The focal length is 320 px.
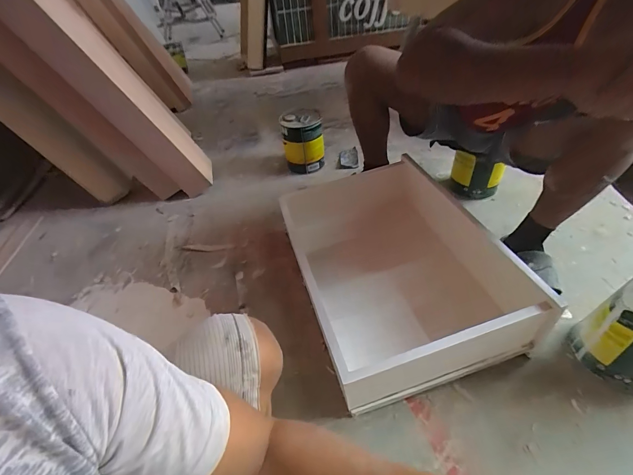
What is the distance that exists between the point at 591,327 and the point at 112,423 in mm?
791

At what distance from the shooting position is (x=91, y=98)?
0.946 metres

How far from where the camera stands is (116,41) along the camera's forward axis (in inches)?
60.04

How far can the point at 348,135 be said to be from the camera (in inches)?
59.75

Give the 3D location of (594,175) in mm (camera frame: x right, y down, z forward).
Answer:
(570, -128, 663)

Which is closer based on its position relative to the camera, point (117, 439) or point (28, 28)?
point (117, 439)

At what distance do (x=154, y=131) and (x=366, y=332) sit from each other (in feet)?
2.973

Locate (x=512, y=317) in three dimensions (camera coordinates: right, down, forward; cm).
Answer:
(35.4, 14.4, 58.3)

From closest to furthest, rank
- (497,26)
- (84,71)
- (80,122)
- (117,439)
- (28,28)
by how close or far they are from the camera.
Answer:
(117,439) < (497,26) < (28,28) < (84,71) < (80,122)

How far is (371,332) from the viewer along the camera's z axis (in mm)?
753

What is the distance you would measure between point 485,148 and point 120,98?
108.3cm

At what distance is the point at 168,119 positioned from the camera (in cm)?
111.3

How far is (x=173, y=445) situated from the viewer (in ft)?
0.762

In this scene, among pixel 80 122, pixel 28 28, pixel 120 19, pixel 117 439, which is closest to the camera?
pixel 117 439

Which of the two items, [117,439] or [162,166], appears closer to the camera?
[117,439]

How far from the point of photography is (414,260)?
85.0 centimetres

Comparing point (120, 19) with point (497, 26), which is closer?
point (497, 26)

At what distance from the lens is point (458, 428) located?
62.6 centimetres

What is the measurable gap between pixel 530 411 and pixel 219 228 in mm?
950

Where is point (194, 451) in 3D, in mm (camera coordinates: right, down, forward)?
(-92, 161, 244)

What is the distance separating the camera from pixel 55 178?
1113mm

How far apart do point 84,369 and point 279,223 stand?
882 mm
